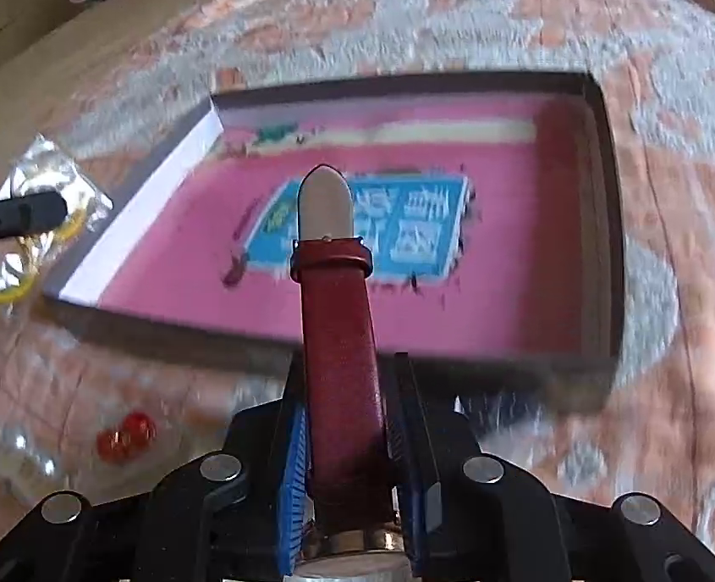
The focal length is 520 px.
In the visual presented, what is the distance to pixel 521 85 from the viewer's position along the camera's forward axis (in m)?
0.32

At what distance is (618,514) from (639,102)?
35.2 cm

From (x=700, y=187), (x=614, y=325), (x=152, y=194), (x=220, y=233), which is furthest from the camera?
(x=152, y=194)

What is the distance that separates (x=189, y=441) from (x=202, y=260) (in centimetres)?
12.7

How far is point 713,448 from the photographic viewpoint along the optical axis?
0.536 feet

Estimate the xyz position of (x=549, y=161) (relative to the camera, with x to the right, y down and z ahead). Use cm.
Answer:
(12.0, -7.8, 30.1)

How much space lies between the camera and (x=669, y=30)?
0.39 metres

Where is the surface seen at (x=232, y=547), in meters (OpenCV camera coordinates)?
(-0.017, 0.036, 0.065)

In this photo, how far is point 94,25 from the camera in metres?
1.09

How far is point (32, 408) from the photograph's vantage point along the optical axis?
26.3cm

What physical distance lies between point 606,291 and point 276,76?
394mm

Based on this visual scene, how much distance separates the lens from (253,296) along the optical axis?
28.1cm

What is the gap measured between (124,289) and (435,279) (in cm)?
19.6

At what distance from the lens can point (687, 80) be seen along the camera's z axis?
1.082 feet

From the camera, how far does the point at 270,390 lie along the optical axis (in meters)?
0.24

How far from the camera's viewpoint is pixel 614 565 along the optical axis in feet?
0.20

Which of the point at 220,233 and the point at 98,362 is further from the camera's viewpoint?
the point at 220,233

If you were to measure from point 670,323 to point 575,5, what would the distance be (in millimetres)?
433

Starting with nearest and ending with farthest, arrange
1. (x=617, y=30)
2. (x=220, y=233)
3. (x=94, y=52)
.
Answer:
(x=220, y=233)
(x=617, y=30)
(x=94, y=52)

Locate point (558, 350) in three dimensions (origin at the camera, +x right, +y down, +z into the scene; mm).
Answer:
(87, 27, 214)

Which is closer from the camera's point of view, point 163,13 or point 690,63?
point 690,63

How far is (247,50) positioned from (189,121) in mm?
227

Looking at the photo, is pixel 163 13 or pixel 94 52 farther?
pixel 163 13
